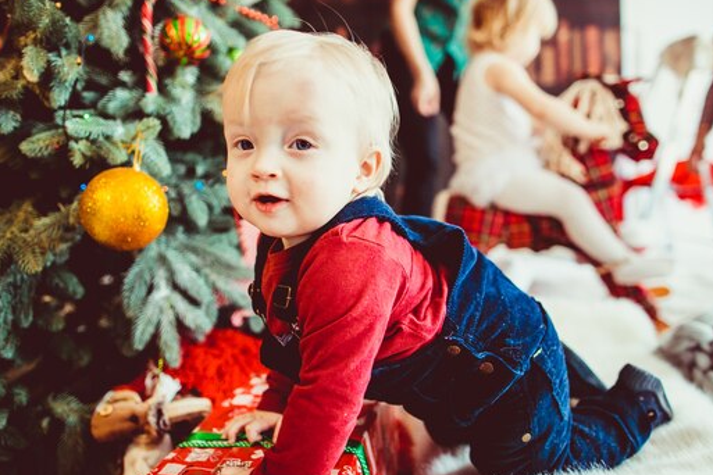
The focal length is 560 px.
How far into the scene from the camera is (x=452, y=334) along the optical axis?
0.70 m

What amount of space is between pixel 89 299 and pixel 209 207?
295 millimetres

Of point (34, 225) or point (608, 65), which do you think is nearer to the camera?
point (34, 225)

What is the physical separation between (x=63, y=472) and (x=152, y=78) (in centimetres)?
68

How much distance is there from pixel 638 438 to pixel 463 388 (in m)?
0.29

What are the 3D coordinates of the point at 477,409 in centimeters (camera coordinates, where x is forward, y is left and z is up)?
(72, -16, -22)

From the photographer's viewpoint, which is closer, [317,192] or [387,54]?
[317,192]

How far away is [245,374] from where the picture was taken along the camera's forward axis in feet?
3.72

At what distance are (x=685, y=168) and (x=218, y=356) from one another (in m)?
1.87

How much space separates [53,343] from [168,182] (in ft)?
1.18

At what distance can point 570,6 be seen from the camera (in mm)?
2782

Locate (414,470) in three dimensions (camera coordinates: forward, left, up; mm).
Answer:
(903, -95, -377)

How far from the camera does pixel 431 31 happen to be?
1853 millimetres

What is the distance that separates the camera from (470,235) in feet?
4.96

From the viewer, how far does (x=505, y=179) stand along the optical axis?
58.4 inches

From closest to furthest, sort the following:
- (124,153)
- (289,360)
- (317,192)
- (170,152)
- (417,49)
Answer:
(317,192) < (289,360) < (124,153) < (170,152) < (417,49)

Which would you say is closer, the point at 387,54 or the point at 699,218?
the point at 387,54

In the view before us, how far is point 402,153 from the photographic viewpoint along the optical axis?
202 centimetres

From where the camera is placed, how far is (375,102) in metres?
0.69

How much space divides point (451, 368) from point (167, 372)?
25.5 inches

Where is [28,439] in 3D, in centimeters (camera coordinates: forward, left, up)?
(94, 55, -34)

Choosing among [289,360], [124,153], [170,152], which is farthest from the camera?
[170,152]

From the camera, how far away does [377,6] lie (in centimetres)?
284
